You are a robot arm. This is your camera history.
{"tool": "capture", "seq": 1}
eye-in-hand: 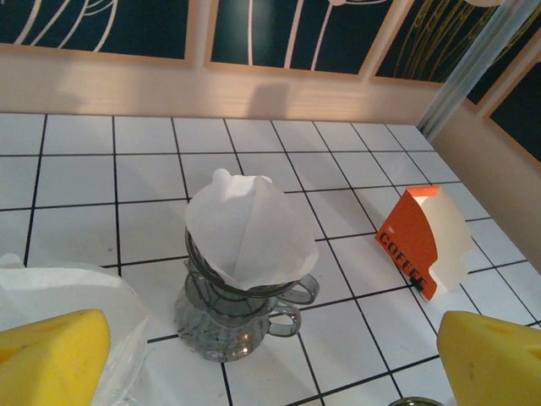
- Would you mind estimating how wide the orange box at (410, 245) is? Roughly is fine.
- 12 centimetres
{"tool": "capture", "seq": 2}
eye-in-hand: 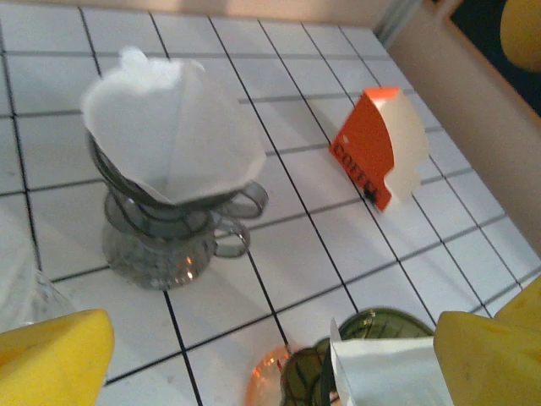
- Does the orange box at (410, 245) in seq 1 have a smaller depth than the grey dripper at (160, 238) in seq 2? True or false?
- False
